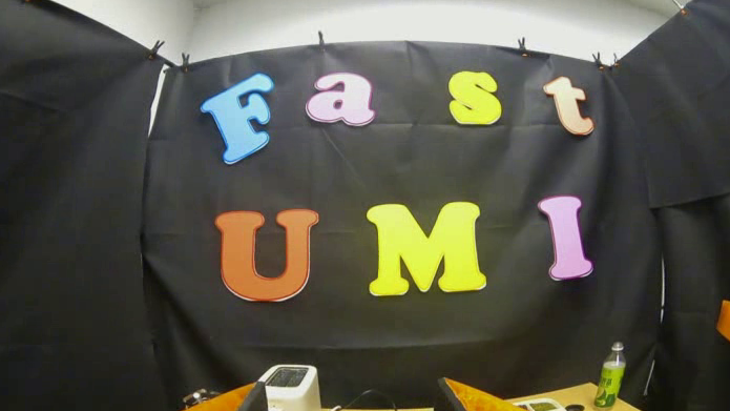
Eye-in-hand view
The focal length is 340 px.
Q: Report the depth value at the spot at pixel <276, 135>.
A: 1010 millimetres
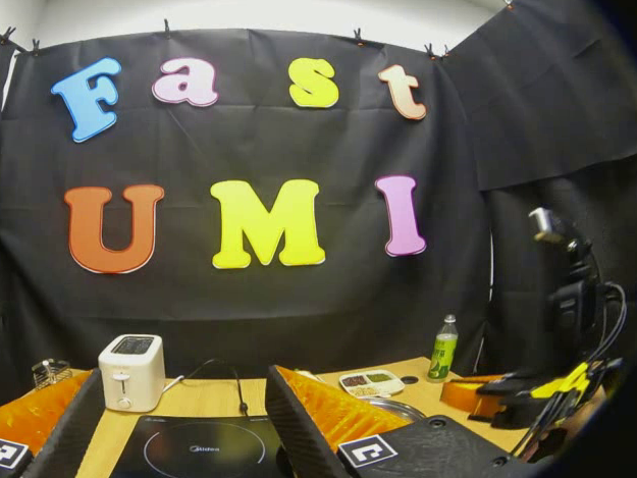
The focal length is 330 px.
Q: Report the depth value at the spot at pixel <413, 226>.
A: 1095 millimetres
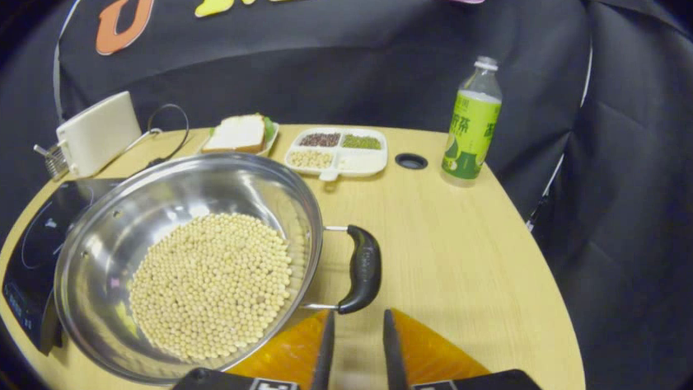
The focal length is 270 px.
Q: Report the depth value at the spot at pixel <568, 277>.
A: 526 millimetres
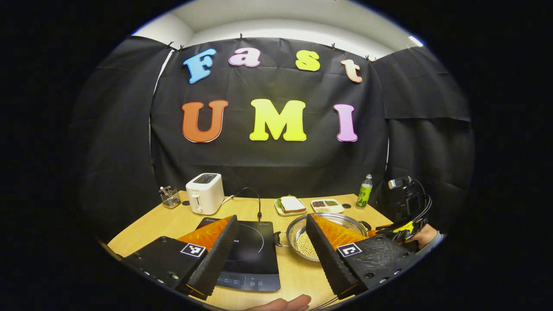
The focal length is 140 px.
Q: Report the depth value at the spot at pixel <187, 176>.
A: 738 millimetres
